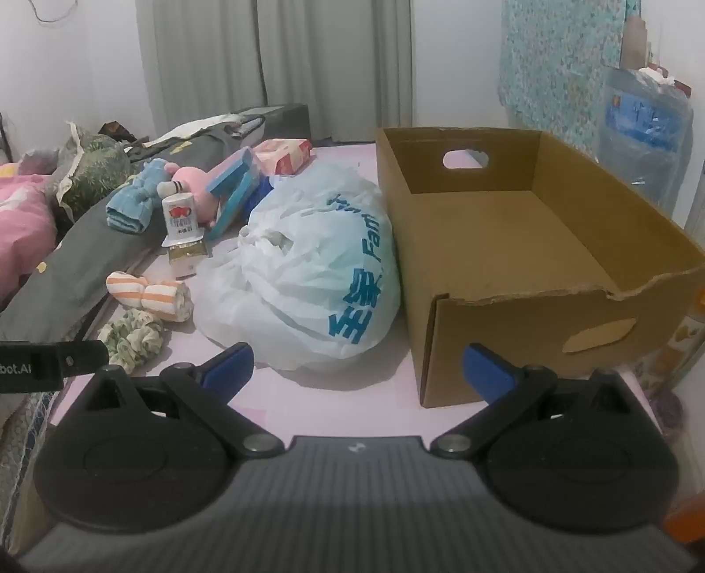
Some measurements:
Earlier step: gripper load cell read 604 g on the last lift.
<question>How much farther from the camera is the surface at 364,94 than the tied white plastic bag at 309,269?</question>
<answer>189.4 cm</answer>
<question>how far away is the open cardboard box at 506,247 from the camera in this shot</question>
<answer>38.3 cm</answer>
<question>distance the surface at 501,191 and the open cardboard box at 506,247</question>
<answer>16.8 cm</answer>
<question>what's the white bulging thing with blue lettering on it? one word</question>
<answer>Bag</answer>
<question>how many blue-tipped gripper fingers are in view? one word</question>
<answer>Two</answer>
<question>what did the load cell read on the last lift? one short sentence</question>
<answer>It read 604 g.</answer>
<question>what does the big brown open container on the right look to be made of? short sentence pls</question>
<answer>It looks like it's made of cardboard.</answer>
